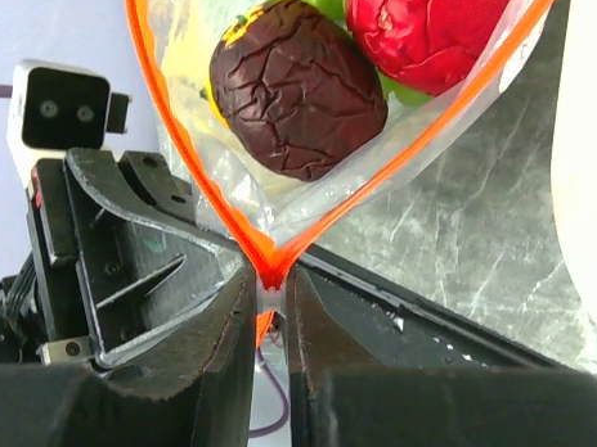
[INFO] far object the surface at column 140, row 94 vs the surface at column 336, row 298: The surface at column 140, row 94
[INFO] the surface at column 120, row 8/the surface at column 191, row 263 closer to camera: The surface at column 191, row 263
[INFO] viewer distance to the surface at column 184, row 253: 185 millimetres
